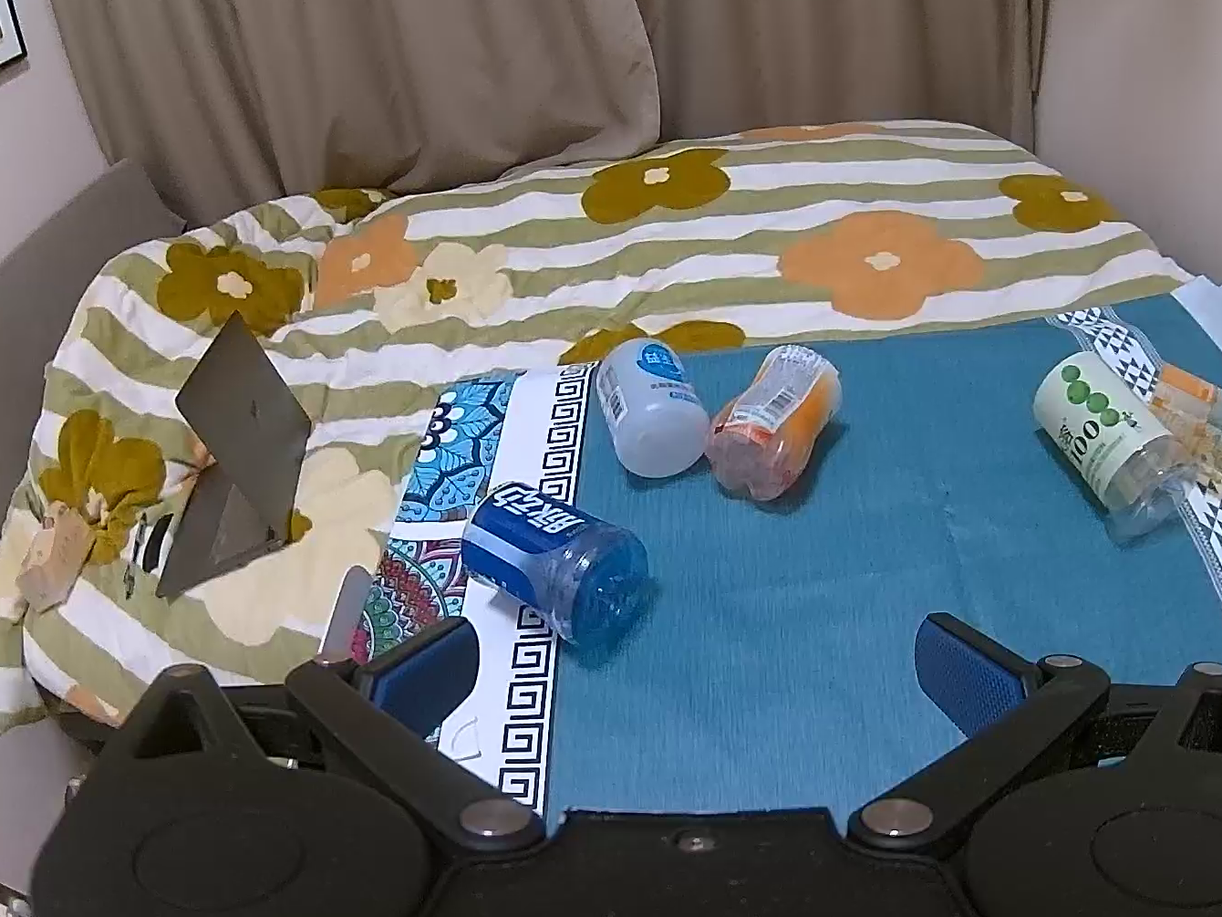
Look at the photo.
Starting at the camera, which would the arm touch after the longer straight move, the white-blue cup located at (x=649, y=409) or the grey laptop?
The grey laptop
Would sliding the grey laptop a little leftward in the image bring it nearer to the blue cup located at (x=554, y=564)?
No
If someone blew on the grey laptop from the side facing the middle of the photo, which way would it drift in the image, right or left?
Left
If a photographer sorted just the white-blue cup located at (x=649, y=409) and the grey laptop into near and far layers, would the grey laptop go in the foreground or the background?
The background
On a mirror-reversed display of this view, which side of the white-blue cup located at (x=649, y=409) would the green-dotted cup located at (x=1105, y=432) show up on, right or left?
Left
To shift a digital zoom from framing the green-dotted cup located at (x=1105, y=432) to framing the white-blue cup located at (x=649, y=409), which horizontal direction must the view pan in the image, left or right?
Left
